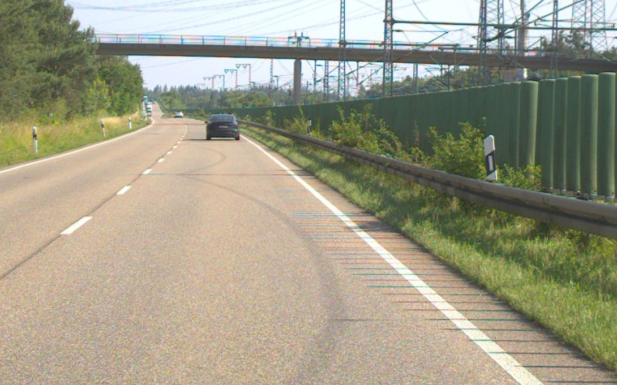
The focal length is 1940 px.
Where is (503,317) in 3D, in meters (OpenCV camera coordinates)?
(1.46, 0.93, 14.64)

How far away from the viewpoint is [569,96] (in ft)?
70.6

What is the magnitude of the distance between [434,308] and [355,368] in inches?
141

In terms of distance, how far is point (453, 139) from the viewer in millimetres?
28818

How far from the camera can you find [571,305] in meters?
14.4

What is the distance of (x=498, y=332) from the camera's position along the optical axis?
13.7 m

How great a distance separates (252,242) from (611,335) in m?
10.3

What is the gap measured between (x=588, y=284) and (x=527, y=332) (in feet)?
6.97

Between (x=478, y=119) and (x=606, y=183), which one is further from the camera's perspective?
(x=478, y=119)

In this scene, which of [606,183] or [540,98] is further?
[540,98]

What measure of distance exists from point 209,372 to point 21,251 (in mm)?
9827

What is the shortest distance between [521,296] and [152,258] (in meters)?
5.64

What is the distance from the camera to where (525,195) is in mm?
22055

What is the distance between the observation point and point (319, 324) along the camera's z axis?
46.1ft

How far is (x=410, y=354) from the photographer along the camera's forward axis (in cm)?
1240

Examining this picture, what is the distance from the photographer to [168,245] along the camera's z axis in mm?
22132

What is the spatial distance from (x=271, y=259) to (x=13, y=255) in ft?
8.77

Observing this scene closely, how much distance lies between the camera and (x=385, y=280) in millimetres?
17682

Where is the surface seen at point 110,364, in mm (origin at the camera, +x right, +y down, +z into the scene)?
(-1199, 1036, 11742)

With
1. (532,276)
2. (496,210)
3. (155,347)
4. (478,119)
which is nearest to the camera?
(155,347)

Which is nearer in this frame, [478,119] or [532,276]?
[532,276]

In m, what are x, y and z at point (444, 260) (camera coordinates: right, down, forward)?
(1.39, 0.70, 20.01)

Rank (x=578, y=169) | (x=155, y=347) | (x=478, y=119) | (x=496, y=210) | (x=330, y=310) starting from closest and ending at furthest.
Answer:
(x=155, y=347) → (x=330, y=310) → (x=578, y=169) → (x=496, y=210) → (x=478, y=119)
